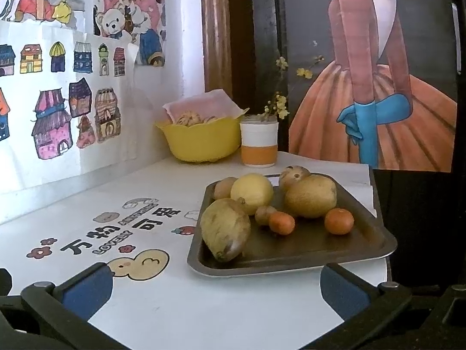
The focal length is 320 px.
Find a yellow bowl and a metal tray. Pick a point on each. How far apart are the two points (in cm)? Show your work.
Yellow bowl: at (213, 141), depth ~ 73.8 cm
Metal tray: at (309, 248), depth ~ 34.1 cm
Difference in the image plane ~ 20.3 cm
Depth difference = 73.8 - 34.1 = 39.7 cm
Distance = sqrt(difference in the image plane**2 + depth difference**2) = sqrt(20.3**2 + 39.7**2) = 44.6 cm
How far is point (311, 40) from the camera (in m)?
1.015
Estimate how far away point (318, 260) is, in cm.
29.3
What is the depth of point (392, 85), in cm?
96.5
